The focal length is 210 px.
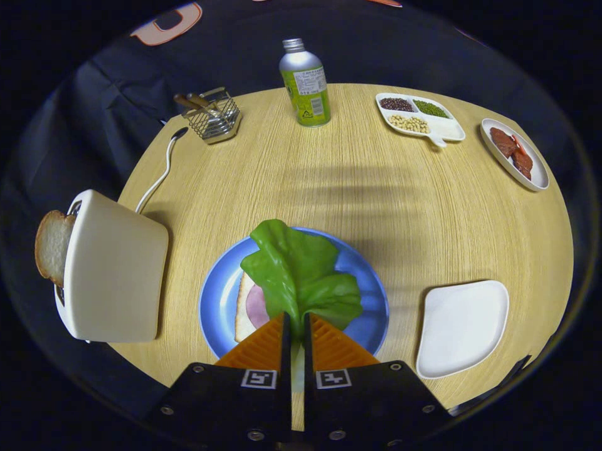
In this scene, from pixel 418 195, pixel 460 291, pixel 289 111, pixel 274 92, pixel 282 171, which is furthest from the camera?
pixel 274 92

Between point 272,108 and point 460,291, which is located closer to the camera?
point 460,291

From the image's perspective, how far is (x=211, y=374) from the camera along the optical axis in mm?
58

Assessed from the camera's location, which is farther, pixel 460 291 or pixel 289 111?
pixel 289 111

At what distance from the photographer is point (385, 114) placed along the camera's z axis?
11.79 inches

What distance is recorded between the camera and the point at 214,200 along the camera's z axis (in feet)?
1.011

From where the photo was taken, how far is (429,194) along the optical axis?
0.789ft

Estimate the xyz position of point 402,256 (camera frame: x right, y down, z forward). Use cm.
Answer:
(12.0, 4.1, 21.8)

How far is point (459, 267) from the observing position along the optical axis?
0.637ft

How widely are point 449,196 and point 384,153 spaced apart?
0.122 meters

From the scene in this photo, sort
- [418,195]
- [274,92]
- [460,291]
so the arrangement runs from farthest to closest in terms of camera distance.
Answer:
[274,92]
[418,195]
[460,291]

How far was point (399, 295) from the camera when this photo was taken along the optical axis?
0.201 m

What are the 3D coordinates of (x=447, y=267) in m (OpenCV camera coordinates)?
(0.178, 0.056, 0.199)

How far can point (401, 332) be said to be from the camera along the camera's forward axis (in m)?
0.182

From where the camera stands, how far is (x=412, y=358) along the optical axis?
0.162m

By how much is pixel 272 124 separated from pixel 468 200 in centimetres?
37.9

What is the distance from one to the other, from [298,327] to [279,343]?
0.034 m

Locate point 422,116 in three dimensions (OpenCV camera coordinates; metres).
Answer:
(0.225, -0.234, 0.279)

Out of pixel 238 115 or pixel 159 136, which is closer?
pixel 238 115

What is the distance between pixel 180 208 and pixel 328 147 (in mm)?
277

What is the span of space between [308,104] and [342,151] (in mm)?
106

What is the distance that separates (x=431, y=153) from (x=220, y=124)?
0.376 metres

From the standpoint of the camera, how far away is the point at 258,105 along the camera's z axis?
1.351 feet
